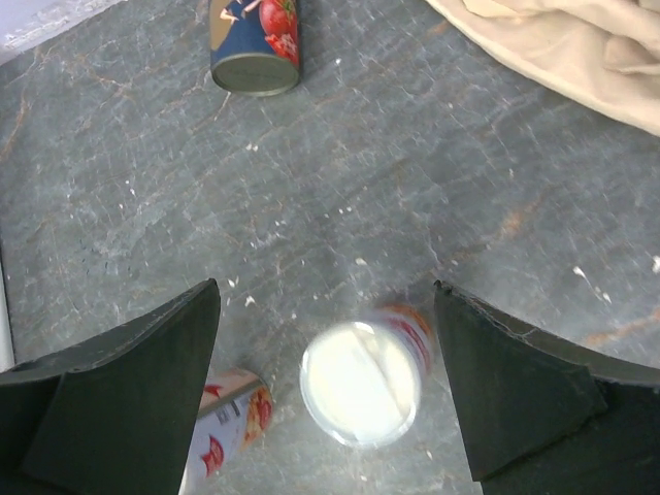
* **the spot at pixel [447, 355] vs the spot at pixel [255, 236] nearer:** spot at pixel [447, 355]
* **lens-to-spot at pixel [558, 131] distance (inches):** 11.5
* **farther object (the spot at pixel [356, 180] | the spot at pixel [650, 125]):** spot at pixel [356, 180]
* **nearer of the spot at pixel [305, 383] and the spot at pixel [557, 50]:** spot at pixel [305, 383]
